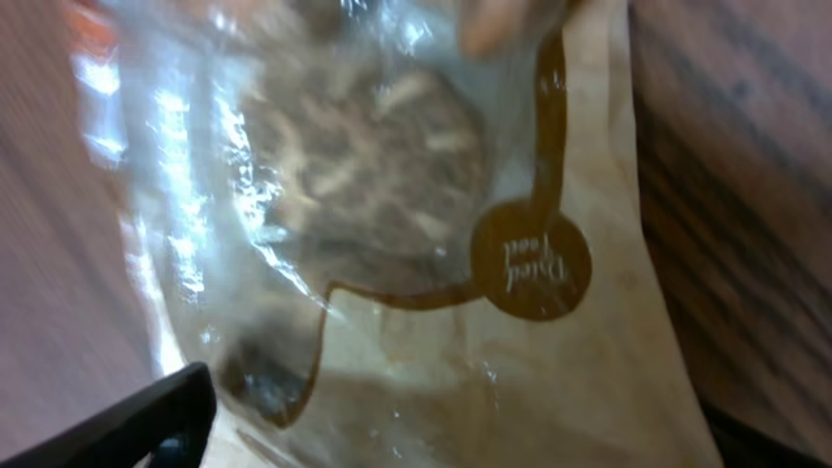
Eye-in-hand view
### Robot: what's my move to the packet at [388, 259] in my own frame, on all axes?
A. 0.2 inches left, 0.8 inches up, 0.9 inches forward
B. 0.2 inches left, 0.8 inches down, 0.9 inches forward
A.

